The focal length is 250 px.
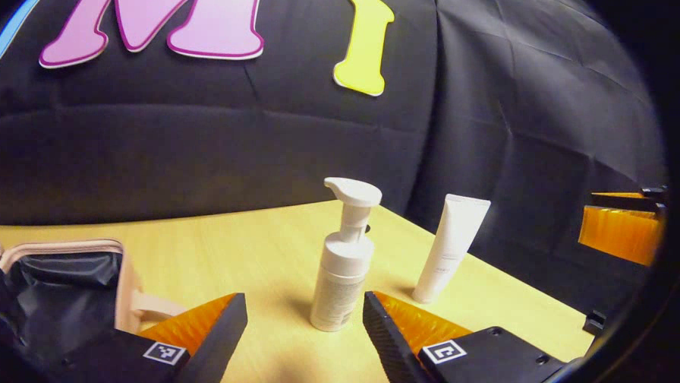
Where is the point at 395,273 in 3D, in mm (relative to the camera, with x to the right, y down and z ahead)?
(95, 153, 378)

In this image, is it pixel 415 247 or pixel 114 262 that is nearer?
pixel 114 262

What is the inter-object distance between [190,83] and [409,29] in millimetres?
606

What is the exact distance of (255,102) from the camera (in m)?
0.36

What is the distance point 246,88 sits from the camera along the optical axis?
34.1cm

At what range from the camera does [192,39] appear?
240 millimetres

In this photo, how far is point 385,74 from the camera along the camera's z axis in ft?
1.75

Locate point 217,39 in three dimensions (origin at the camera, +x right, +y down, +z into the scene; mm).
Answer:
(-175, -265, 264)

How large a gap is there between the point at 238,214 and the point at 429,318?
17.61 inches

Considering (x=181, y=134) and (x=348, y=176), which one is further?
(x=348, y=176)

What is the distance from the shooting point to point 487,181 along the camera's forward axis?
694 millimetres

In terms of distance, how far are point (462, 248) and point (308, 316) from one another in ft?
0.68

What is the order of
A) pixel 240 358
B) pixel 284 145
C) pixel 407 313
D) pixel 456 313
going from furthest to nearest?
pixel 284 145 > pixel 456 313 > pixel 240 358 > pixel 407 313

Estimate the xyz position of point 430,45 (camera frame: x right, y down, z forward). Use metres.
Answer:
(0.317, -0.528, 0.617)

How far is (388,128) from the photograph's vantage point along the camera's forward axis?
2.014ft

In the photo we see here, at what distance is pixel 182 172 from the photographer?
0.34m

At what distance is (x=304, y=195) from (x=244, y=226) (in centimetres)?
15.8

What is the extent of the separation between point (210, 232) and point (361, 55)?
523mm

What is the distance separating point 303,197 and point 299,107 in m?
0.22

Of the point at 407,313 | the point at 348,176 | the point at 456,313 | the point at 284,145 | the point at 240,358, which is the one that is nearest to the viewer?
the point at 407,313

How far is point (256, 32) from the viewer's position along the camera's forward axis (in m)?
0.30

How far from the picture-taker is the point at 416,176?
32.24 inches

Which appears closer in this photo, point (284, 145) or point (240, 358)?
point (240, 358)
